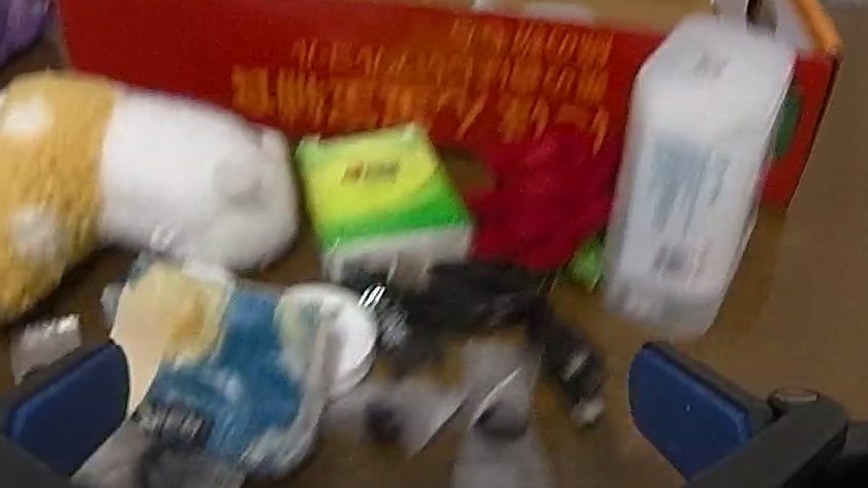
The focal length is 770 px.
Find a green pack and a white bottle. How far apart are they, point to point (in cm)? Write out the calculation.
Green pack: at (378, 195), depth ~ 26.3 cm
White bottle: at (688, 173), depth ~ 20.1 cm
Difference across the image ~ 8.6 cm
Depth difference = 26.3 - 20.1 = 6.2 cm
Straight-line distance = sqrt(difference across the image**2 + depth difference**2) = sqrt(8.6**2 + 6.2**2) = 10.6 cm
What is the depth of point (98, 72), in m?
0.333
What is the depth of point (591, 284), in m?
0.240
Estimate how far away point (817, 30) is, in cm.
26.2
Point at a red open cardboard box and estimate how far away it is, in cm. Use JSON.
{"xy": [439, 61], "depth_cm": 28.6}
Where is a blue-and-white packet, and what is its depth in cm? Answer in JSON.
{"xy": [224, 369], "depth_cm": 19.4}
